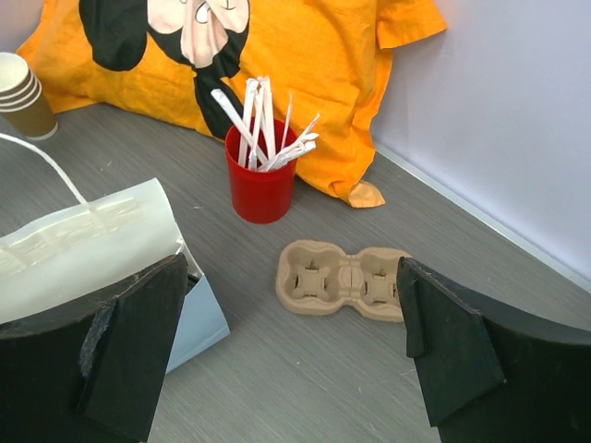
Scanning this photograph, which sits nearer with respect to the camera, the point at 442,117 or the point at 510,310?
the point at 510,310

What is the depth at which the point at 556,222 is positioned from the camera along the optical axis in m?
0.610

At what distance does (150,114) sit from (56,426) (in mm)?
708

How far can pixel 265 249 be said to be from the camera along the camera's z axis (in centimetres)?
60.6

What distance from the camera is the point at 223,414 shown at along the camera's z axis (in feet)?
1.594

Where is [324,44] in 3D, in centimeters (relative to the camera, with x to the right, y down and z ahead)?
(4.1, -25.9, 52.8)

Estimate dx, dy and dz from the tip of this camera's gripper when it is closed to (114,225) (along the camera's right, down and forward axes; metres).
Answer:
(-0.160, -0.014, 0.171)

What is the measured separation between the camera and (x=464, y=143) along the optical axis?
62.9 cm

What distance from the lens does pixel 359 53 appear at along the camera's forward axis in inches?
20.68

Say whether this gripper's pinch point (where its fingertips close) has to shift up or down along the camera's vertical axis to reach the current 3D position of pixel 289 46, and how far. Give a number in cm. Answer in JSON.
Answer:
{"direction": "up", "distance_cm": 27.9}

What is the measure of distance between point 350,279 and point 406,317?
0.393 metres

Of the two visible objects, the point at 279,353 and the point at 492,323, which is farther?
the point at 279,353

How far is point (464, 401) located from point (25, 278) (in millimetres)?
358

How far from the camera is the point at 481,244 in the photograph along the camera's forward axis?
2.126ft

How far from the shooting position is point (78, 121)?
0.696 m

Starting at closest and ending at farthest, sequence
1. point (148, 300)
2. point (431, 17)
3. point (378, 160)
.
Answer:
point (148, 300)
point (431, 17)
point (378, 160)

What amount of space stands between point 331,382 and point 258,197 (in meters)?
0.292

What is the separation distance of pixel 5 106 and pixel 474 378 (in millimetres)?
740

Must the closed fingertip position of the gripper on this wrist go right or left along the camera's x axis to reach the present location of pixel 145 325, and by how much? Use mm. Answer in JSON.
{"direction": "left", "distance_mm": 43}

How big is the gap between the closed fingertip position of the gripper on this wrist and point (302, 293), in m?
0.413

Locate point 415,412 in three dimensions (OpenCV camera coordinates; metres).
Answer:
(0.168, 0.271, 0.508)

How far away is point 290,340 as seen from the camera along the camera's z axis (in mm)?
540

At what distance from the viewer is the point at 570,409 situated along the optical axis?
0.192ft

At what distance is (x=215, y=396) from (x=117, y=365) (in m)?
0.457

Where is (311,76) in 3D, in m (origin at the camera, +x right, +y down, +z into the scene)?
(0.022, -0.221, 0.549)

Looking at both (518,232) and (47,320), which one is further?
(518,232)

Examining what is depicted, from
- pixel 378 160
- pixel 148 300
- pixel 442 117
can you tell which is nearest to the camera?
pixel 148 300
